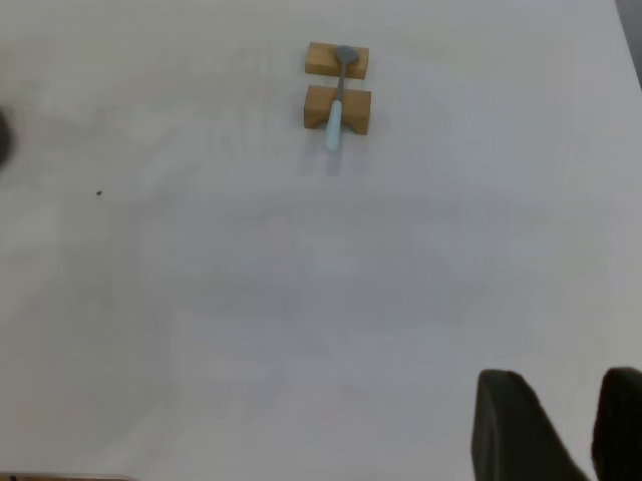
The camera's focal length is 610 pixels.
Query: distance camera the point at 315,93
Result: About 57.8 cm
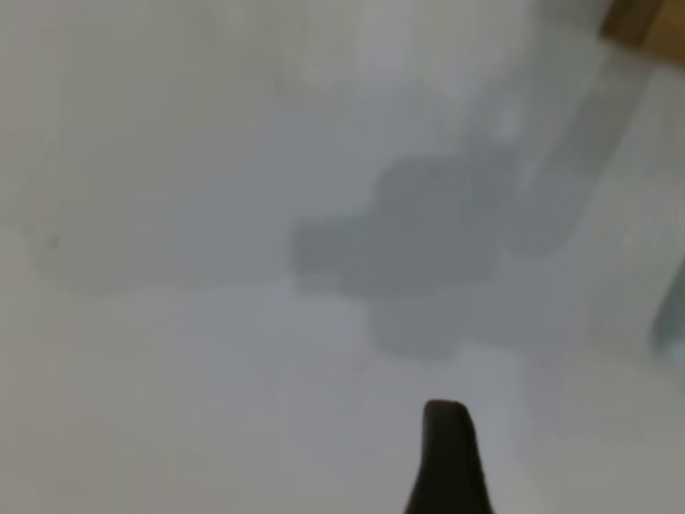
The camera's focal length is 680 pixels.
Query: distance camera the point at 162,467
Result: About 22.7 cm
